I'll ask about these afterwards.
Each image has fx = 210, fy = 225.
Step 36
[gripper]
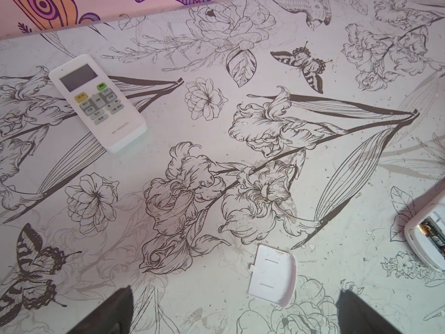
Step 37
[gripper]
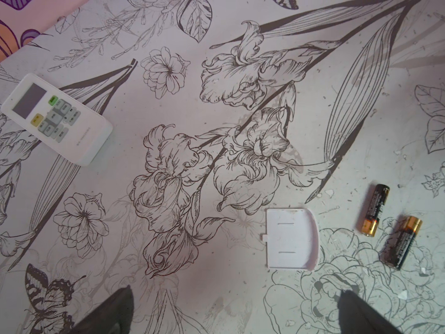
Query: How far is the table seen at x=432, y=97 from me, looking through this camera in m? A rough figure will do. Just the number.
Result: 0.20
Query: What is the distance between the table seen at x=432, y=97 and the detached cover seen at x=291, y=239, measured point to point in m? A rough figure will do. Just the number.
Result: 0.19
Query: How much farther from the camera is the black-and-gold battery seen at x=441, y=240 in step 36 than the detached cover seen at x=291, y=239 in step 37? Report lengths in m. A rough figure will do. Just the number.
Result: 0.04
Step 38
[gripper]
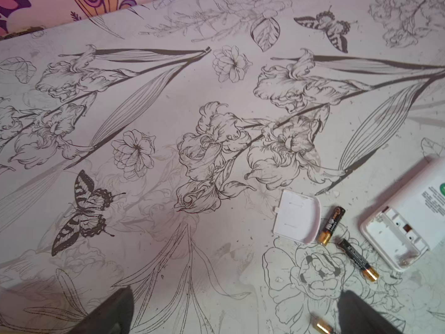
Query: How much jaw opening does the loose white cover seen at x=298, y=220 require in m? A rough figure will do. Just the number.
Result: 0.05
